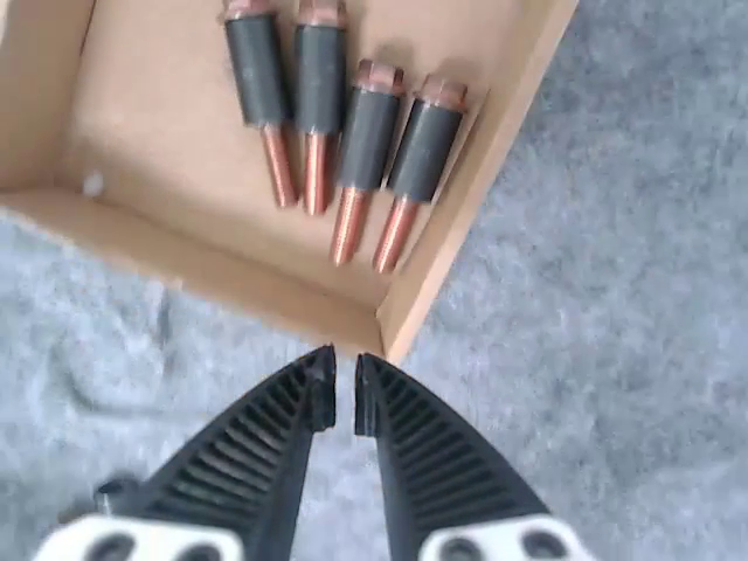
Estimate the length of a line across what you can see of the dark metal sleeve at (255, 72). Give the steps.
Actual size ≈ 1.6 cm
Endpoints: (235, 76), (282, 67)
Size in pixels = √((282 − 235)² + (76 − 67)²) = 48 px
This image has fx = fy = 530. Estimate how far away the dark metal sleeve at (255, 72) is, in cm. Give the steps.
Depth = focal length × actual size ÷ size in pixels = 530 × 1.6 ÷ 48 = 17.7 cm
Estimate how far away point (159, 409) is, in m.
0.226
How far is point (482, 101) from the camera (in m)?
0.188
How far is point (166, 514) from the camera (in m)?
0.079
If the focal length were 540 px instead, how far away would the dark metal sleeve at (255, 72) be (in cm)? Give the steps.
Depth = focal length × actual size ÷ size in pixels = 540 × 1.6 ÷ 48 = 18.0 cm
